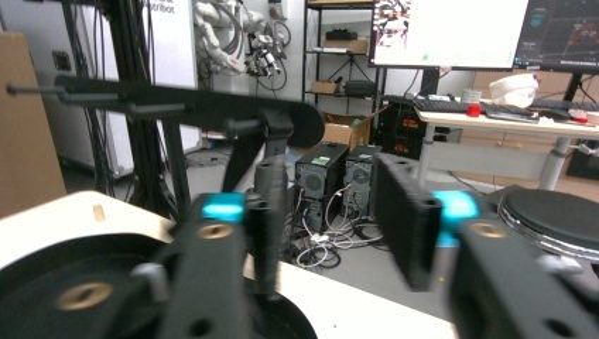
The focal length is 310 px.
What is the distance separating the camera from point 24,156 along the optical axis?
4.742 ft

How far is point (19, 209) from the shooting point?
4.800 feet

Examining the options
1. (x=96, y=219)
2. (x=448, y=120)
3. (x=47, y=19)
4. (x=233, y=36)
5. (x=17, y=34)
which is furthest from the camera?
(x=233, y=36)

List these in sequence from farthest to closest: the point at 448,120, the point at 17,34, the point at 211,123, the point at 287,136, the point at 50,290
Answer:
the point at 17,34, the point at 448,120, the point at 50,290, the point at 211,123, the point at 287,136

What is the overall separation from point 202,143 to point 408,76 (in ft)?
6.341

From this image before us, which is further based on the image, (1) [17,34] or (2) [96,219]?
(1) [17,34]

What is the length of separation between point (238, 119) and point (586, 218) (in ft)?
3.442

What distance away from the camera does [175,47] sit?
2.036 m

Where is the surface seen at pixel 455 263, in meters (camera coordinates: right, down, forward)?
(0.038, 0.023, 0.074)

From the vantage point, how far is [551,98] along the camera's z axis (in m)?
1.636

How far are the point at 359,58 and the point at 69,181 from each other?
2.584 m

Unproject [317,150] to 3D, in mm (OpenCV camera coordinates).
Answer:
(100, -107, 1630)

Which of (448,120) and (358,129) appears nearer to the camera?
(448,120)

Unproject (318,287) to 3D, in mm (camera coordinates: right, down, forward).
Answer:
(22, 124, 325)

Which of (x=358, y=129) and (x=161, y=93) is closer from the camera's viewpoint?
(x=161, y=93)

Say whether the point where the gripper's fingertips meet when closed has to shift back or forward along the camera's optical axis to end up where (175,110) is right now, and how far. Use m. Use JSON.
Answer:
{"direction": "forward", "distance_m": 0.072}

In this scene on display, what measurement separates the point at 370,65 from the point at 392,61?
96mm

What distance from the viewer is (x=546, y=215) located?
832mm

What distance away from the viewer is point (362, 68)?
9.849 ft

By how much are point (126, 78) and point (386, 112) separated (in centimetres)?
197.9

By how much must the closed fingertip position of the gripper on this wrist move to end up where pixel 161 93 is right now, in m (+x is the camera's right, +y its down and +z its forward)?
(-0.096, -0.057, 0.081)

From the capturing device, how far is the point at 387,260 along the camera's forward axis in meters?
1.368

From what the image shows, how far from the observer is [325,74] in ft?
10.421

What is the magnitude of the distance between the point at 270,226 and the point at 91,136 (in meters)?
1.133

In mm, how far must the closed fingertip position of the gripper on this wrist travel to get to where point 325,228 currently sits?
1470

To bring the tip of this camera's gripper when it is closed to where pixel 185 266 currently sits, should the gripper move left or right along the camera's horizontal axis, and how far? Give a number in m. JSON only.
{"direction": "left", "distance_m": 0.031}

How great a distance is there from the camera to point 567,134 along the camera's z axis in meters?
1.012
